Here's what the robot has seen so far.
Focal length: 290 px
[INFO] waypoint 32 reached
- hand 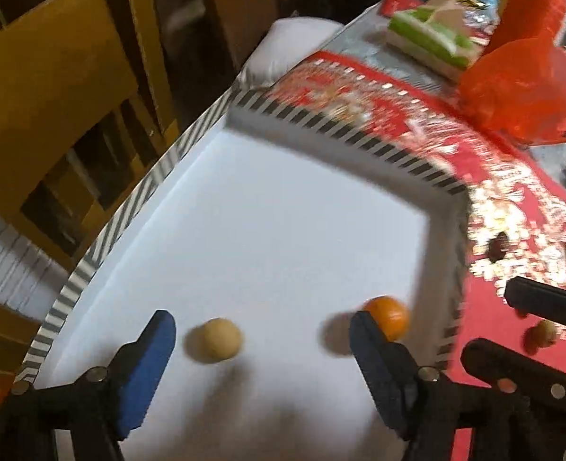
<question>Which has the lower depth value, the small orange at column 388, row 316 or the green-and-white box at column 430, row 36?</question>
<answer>The small orange.</answer>
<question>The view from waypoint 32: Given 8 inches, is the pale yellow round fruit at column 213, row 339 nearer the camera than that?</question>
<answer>Yes.</answer>
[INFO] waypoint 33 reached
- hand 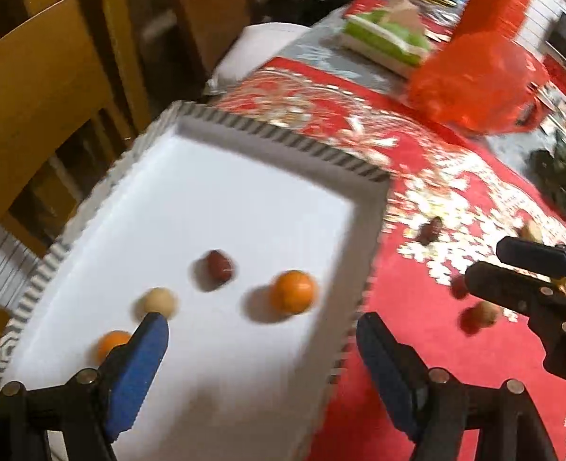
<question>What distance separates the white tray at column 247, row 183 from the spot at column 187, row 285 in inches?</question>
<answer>The distance is about 4.2 inches.</answer>
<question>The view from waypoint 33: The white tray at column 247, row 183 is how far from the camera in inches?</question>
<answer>The camera is 10.3 inches from the white tray at column 247, row 183.</answer>
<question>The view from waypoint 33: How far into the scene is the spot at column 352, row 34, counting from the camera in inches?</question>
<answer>Looks like 16.6 inches.</answer>
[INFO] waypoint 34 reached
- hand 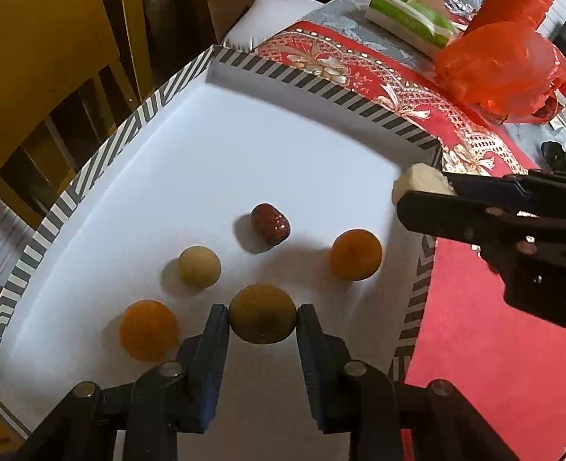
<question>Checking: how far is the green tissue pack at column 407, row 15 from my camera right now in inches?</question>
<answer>Depth: 13.9 inches.</answer>
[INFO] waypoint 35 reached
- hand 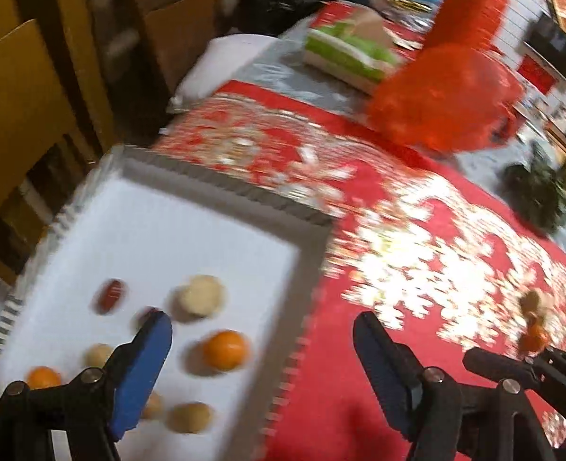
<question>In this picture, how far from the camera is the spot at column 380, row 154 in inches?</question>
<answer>Estimated at 13.8 inches.</answer>
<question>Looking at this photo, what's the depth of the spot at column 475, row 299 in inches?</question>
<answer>Roughly 10.5 inches from the viewpoint.</answer>
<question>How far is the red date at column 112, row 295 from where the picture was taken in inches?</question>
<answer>Around 7.7 inches.</answer>
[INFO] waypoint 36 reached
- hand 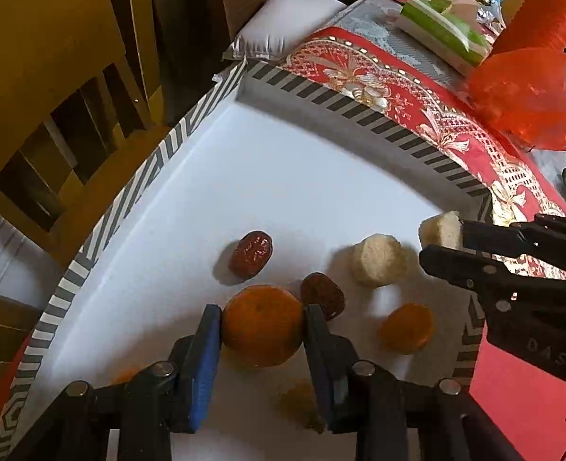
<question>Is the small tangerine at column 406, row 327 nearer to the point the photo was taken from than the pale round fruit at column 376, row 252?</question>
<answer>Yes.</answer>
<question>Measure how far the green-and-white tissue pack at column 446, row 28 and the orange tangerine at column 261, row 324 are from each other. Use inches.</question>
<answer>Close to 19.2 inches.</answer>
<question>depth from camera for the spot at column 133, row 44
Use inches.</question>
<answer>Somewhere near 19.3 inches.</answer>
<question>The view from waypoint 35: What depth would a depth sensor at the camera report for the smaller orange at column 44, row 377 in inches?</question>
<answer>It's roughly 5.5 inches from the lens.</answer>
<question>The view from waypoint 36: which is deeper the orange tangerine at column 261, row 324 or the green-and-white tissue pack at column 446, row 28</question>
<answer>The green-and-white tissue pack is deeper.</answer>
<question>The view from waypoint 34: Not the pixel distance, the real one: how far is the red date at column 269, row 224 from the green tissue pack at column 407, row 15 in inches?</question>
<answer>17.8 inches or so.</answer>
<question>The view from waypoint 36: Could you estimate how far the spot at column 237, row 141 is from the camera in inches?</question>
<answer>The camera is 7.9 inches from the spot at column 237, row 141.</answer>
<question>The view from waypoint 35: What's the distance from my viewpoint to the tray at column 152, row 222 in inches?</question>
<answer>That's 9.8 inches.</answer>
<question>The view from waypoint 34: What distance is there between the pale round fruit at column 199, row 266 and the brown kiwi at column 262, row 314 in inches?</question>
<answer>Close to 2.4 inches.</answer>
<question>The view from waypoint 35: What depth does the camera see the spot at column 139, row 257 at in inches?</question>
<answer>Approximately 9.1 inches.</answer>
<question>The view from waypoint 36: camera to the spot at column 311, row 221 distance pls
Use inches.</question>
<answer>Estimated at 7.4 inches.</answer>
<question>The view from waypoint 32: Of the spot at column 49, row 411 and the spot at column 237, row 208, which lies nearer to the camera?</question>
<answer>Pretty sure it's the spot at column 49, row 411.</answer>
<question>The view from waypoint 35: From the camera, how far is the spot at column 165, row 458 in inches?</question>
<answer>Looks like 6.0 inches.</answer>
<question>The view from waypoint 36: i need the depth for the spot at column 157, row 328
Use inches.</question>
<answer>Roughly 5.6 inches.</answer>
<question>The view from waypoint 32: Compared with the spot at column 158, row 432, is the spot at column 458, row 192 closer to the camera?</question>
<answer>No.</answer>
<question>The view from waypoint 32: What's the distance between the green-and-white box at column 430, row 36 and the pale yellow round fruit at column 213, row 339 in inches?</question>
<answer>The distance is about 19.8 inches.</answer>
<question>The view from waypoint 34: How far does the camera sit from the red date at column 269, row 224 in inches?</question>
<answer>It's 7.0 inches away.</answer>
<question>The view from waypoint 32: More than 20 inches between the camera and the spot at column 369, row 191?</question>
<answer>No.</answer>
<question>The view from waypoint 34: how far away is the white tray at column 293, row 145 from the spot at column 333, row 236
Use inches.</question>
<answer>I'd say 3.3 inches.</answer>
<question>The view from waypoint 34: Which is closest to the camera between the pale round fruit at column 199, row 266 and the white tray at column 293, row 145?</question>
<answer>The pale round fruit is closer to the camera.</answer>
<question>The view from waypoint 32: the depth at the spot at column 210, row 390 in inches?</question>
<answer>It's about 5.9 inches away.</answer>
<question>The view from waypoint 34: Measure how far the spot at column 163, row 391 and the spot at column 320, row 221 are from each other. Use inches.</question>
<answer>My estimate is 6.2 inches.</answer>
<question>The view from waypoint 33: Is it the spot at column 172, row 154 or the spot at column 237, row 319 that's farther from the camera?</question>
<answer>Farther: the spot at column 172, row 154</answer>
